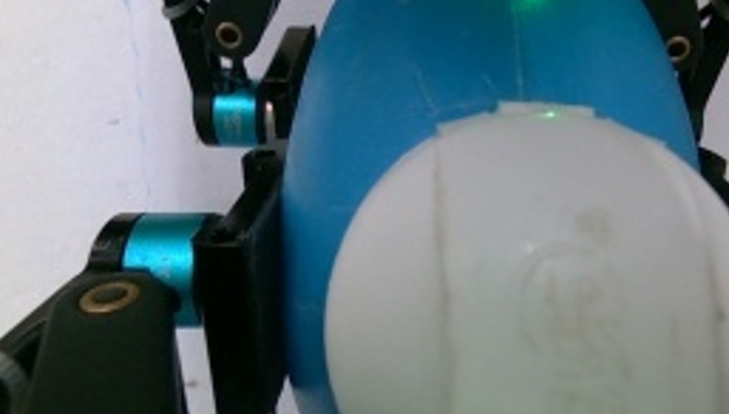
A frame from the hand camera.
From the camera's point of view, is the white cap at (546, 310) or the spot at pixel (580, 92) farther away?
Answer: The spot at pixel (580, 92)
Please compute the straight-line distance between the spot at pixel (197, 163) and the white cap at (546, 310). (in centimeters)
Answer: About 25.5 centimeters
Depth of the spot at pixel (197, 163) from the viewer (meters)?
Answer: About 0.289 meters
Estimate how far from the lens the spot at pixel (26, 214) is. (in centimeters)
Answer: About 30.0 centimeters
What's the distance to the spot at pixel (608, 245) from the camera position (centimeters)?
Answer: About 5.5 centimeters
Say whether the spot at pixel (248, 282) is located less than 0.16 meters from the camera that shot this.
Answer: Yes
